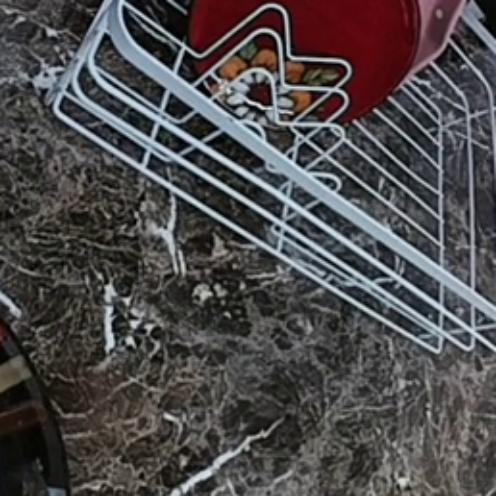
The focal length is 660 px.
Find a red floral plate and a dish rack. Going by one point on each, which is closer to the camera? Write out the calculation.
Red floral plate: pixel (306, 16), depth ≈ 43.8 cm
Dish rack: pixel (408, 208), depth ≈ 61.4 cm
Depths: 43.8 < 61.4
Closer: red floral plate
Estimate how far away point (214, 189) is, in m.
0.440
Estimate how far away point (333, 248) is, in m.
0.509
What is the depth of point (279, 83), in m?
0.461
